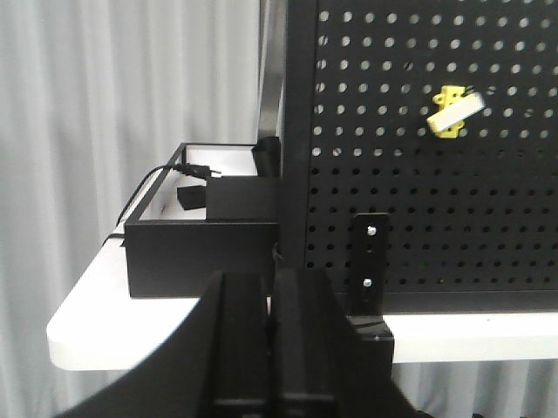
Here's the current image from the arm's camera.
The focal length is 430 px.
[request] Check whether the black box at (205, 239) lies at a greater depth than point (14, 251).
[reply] No
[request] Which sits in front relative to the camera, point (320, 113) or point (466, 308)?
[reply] Point (320, 113)
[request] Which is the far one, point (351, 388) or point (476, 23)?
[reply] Point (476, 23)
